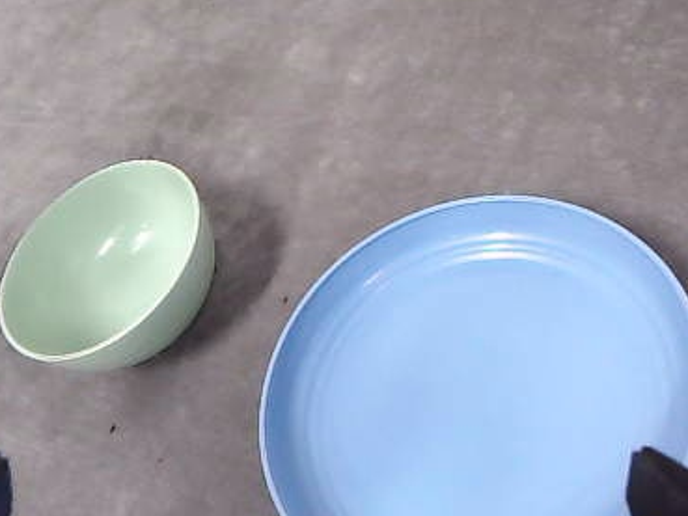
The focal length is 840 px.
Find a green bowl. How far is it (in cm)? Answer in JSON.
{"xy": [107, 278], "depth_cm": 54.6}
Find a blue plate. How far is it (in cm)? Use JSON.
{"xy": [472, 375], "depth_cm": 39.0}
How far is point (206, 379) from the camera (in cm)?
46.4
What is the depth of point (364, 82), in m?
0.540
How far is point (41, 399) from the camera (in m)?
0.513
